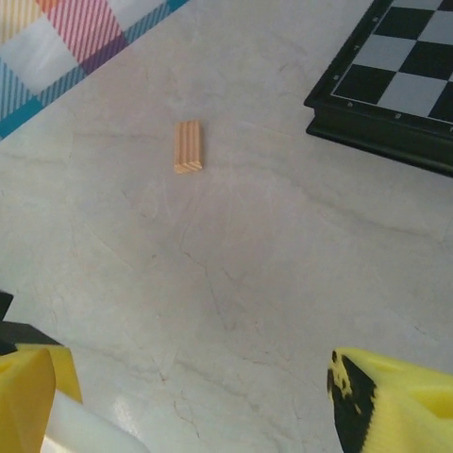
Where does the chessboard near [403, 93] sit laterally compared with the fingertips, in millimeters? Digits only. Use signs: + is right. 182
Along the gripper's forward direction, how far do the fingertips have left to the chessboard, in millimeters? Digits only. 261
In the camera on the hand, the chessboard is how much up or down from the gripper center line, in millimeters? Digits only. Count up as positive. 37
